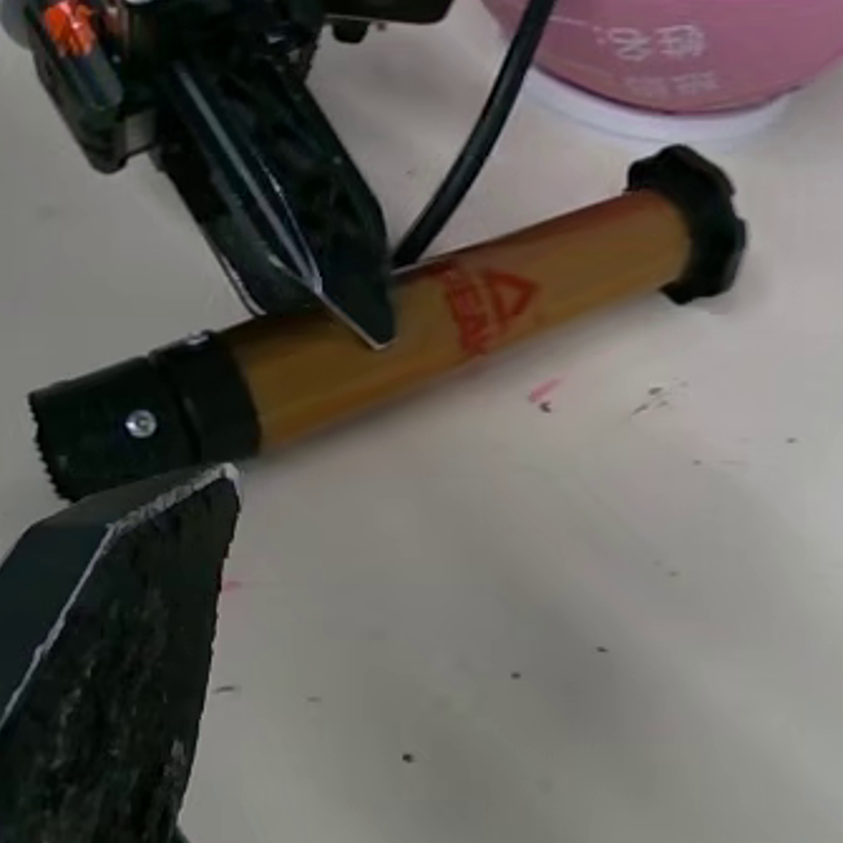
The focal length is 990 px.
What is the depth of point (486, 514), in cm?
24.2
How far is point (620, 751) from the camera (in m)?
0.207
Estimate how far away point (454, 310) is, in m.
0.239
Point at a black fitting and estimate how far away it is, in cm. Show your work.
Position in the image: (680, 174)
Edges: (668, 150), (716, 293)
Apparent size = sqrt((716 - 668)^2 + (293 - 150)^2) = 151 px
Real size ≈ 4.3 cm
Distance from the camera = focal length * real size / apparent size = 990 * 4.3 / 151 = 28.2 cm
